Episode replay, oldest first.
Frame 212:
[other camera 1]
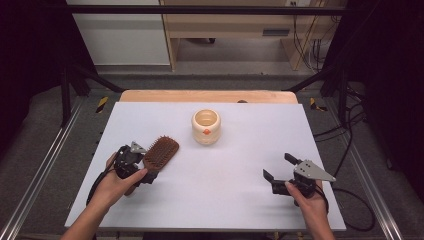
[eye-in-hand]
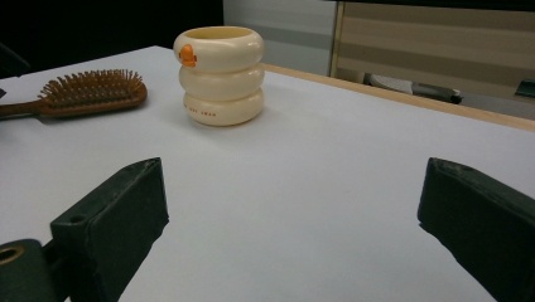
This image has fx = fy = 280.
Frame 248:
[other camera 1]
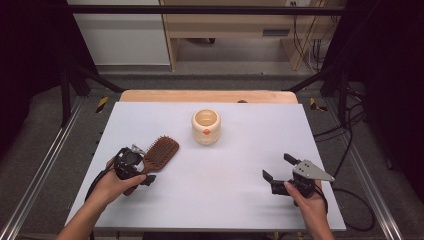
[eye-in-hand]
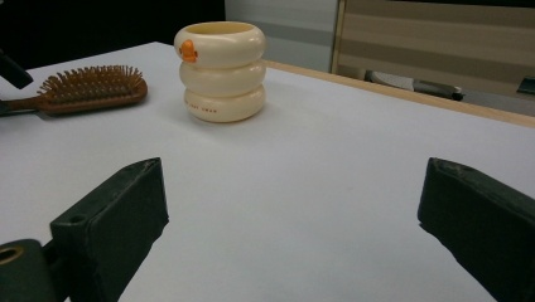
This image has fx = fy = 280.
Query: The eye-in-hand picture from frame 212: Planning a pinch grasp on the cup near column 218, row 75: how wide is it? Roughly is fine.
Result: 10 centimetres
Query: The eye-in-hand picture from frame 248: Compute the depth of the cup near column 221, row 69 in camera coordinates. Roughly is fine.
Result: 29 centimetres
